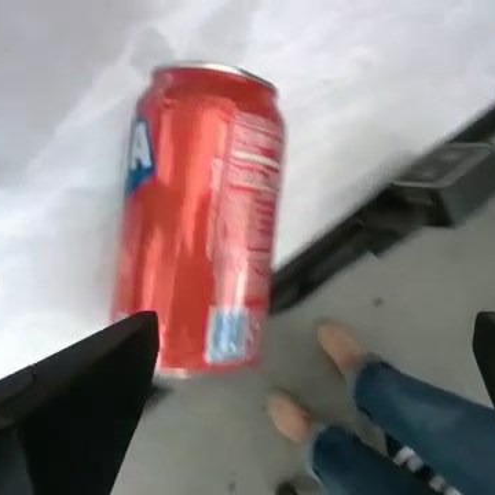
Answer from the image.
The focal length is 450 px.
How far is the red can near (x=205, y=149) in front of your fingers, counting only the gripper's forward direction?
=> 6.7 centimeters
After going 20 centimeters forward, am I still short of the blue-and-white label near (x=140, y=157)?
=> no
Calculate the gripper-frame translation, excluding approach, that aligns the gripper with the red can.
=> left 3.4 centimeters and up 3.5 centimeters
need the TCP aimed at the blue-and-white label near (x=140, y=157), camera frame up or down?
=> up
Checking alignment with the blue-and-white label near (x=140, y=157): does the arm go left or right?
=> left
